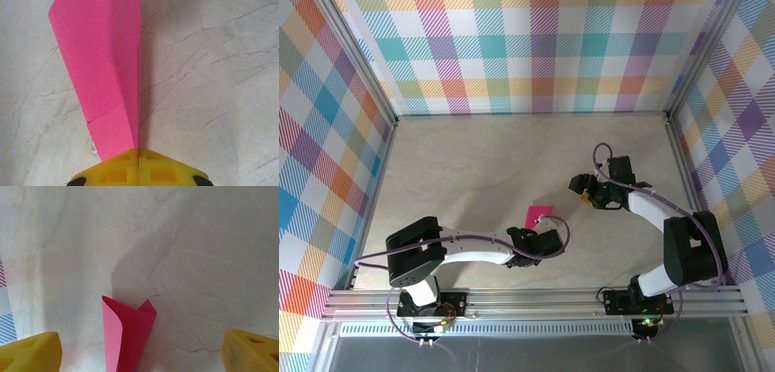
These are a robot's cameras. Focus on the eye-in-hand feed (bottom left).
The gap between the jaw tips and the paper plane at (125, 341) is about 128 millimetres.
